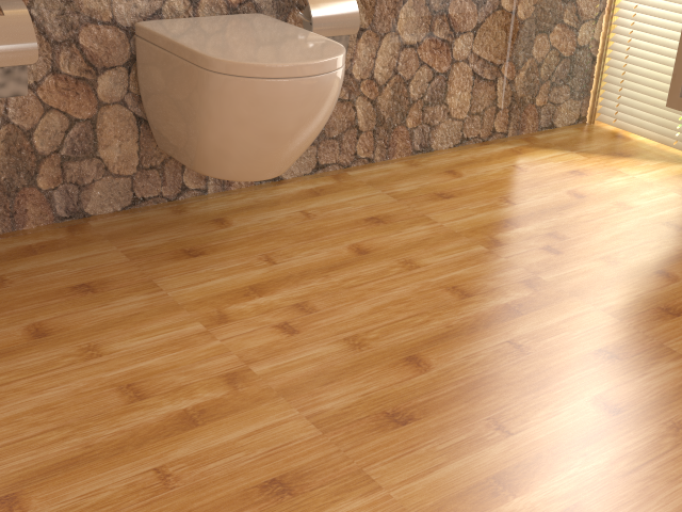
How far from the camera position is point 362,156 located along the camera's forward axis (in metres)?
2.98

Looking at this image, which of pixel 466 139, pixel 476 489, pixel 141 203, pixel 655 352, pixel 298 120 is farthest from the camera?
pixel 466 139

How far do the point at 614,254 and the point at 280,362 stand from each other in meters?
1.05

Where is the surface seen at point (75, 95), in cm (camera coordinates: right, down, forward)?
(-65, -39, 237)

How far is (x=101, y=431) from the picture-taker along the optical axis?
169 centimetres

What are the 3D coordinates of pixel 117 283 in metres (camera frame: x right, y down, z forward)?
(-0.52, 0.06, 2.21)

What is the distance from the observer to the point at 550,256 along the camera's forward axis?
97.3 inches

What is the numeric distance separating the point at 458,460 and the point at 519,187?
56.4 inches

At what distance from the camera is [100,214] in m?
2.53

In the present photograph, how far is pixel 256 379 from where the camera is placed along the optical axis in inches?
73.7

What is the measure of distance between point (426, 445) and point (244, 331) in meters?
0.53

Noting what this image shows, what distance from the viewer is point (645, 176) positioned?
3085 mm

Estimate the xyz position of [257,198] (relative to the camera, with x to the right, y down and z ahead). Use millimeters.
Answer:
(-239, -163, 2727)

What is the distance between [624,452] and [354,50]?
154 cm

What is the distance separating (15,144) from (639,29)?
7.12 feet

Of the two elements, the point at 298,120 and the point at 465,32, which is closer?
the point at 298,120

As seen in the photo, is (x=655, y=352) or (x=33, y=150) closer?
(x=655, y=352)

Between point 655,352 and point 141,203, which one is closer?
point 655,352

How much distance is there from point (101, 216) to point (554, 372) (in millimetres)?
1275

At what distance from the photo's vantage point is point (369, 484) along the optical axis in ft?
5.23

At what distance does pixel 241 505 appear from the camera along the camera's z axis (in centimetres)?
153

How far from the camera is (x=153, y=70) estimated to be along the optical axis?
7.69 ft

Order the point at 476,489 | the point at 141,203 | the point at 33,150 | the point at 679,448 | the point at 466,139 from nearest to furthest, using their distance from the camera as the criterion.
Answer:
1. the point at 476,489
2. the point at 679,448
3. the point at 33,150
4. the point at 141,203
5. the point at 466,139
